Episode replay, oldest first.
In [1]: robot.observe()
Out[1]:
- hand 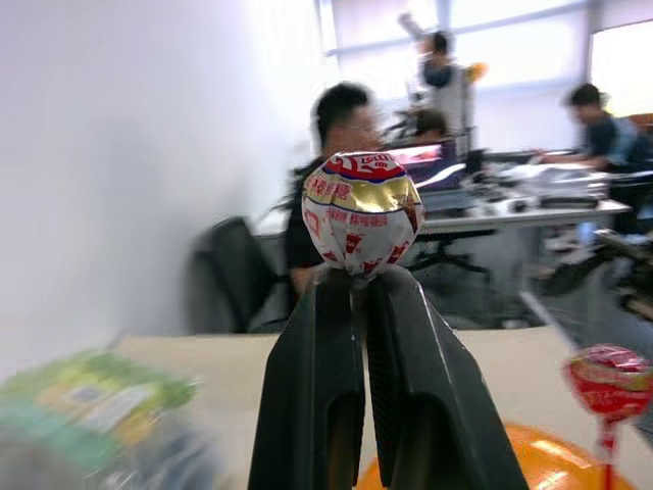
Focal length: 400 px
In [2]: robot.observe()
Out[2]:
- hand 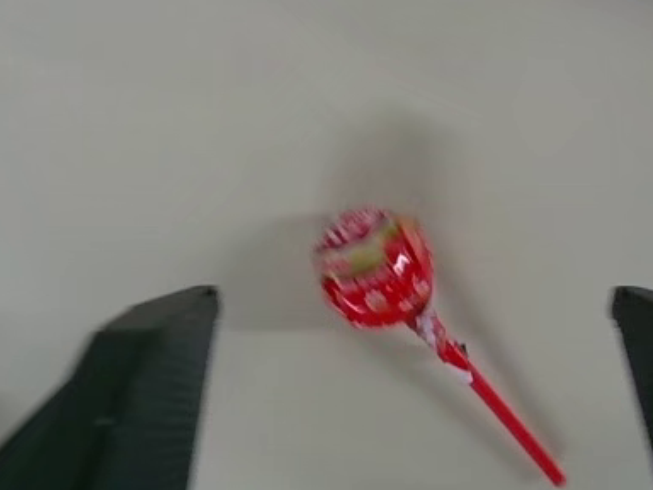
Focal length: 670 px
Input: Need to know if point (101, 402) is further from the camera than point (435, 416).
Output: Nope
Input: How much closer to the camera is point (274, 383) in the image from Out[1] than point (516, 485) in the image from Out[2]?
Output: 9.6 cm
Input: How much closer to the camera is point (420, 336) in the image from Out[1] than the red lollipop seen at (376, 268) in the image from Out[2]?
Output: 8.3 cm
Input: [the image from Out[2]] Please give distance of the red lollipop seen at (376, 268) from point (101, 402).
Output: Roughly 9.0 cm
